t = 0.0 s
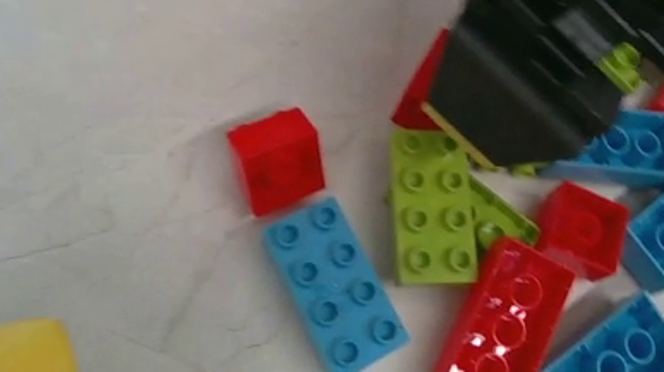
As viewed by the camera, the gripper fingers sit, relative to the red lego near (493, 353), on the left.
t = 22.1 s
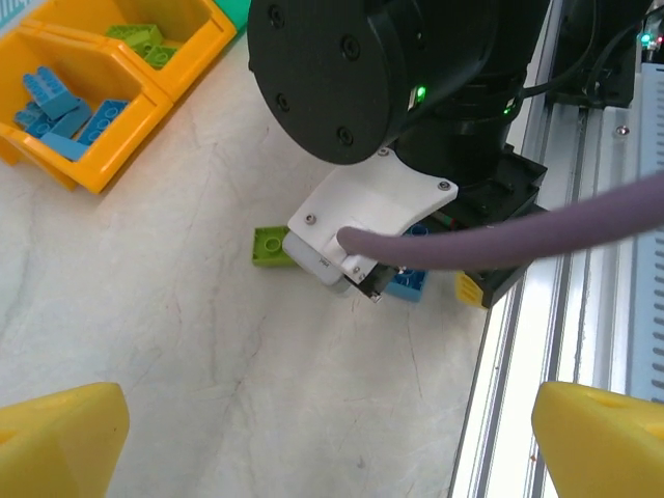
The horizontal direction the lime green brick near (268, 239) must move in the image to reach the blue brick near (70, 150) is left.
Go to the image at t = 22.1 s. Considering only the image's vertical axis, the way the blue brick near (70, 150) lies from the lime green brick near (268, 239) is up.
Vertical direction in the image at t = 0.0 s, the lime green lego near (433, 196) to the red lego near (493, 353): down.
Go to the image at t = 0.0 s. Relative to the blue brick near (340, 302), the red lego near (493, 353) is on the right in the image.
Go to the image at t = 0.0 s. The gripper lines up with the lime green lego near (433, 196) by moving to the right.
